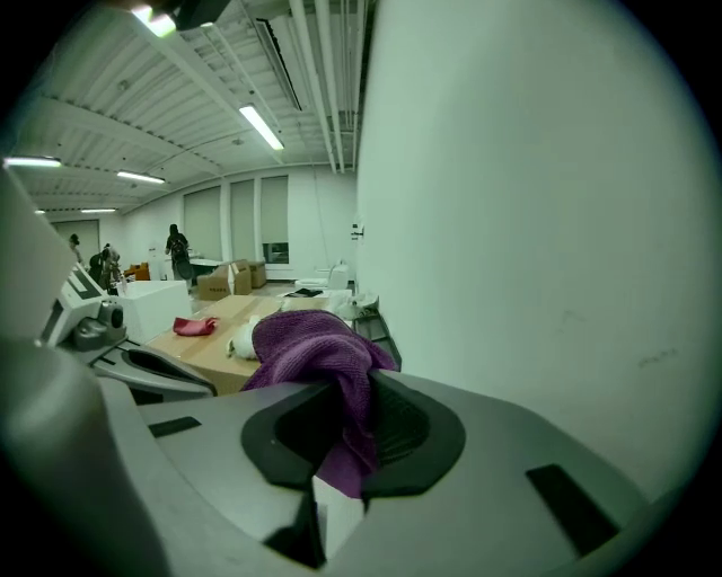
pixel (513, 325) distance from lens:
0.10 meters
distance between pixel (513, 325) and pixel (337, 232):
3.63 meters
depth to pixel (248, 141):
2.15 meters
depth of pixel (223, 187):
3.16 meters
